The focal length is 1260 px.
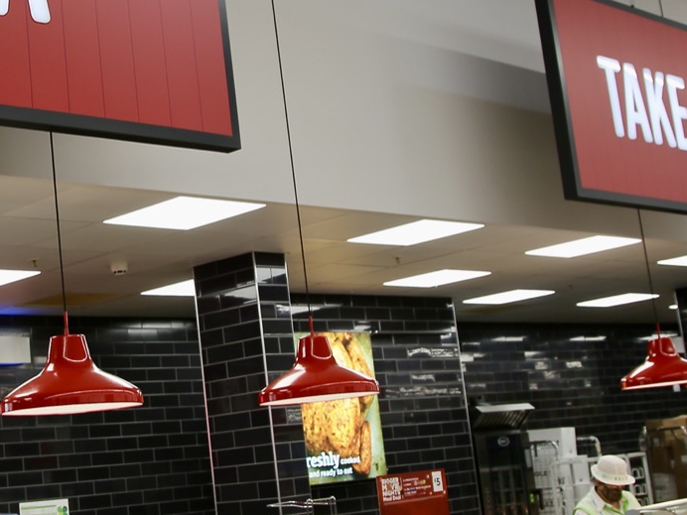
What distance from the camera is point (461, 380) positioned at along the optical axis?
1126cm

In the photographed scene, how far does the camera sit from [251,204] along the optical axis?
244 inches

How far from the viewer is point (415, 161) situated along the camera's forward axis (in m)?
7.18

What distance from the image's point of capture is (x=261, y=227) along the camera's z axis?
6.79 meters

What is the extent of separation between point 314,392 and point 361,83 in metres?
2.24

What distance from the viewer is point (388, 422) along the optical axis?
1049 centimetres

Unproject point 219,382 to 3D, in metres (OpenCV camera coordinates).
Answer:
(-0.73, 0.73, 7.46)

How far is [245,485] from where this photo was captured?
7401 millimetres

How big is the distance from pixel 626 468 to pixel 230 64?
4.37 m

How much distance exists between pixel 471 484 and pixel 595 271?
209cm

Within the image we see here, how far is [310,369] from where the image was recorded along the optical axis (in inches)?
212

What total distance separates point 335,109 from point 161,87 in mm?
1979

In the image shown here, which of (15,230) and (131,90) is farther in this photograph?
(15,230)

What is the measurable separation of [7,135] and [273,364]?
273 cm

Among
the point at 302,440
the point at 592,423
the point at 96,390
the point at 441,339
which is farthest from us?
the point at 592,423

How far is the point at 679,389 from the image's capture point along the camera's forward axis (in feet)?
50.6

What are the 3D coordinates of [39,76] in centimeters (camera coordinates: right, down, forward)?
(-108, -65, 440)

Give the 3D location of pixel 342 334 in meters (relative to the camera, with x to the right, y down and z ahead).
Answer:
(-0.03, 0.60, 10.04)

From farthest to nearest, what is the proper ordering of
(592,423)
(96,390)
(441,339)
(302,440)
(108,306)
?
(592,423) → (441,339) → (108,306) → (302,440) → (96,390)

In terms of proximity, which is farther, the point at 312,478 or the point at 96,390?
the point at 312,478

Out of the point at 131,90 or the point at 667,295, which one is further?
the point at 667,295

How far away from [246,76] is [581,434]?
353 inches

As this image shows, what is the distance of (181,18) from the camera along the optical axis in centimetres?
501
